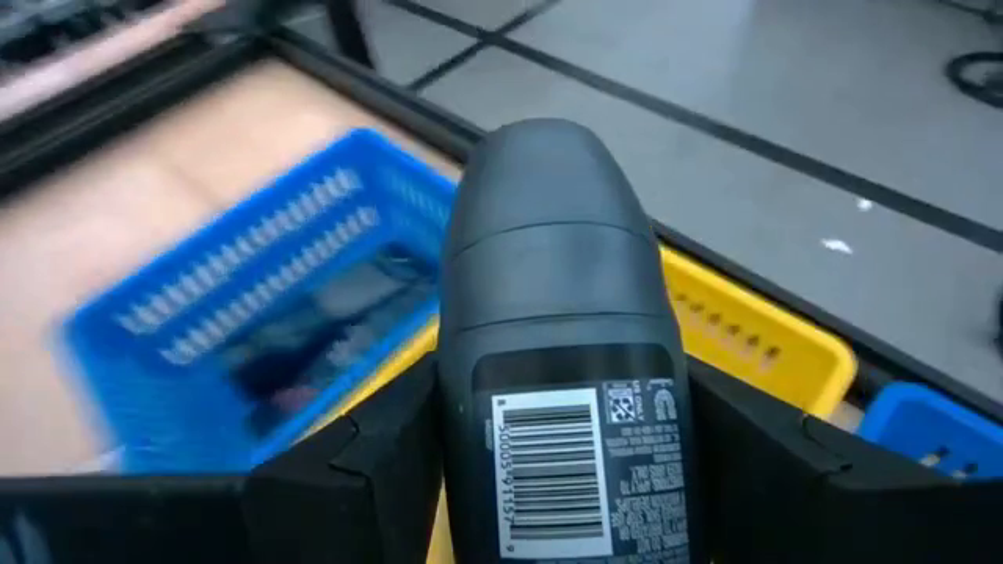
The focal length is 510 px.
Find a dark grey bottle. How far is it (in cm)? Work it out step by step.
Position in the image: (558, 314)
Edges: (438, 351), (681, 337)
Size in the image = sqrt((681 - 438)^2 + (351 - 337)^2) = 243 px
True size ≈ 4.0 cm
Distance = focal length * true size / size in the image = 510 * 4.0 / 243 = 8.4 cm
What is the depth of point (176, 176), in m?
0.33
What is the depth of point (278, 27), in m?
0.39
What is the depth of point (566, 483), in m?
0.07
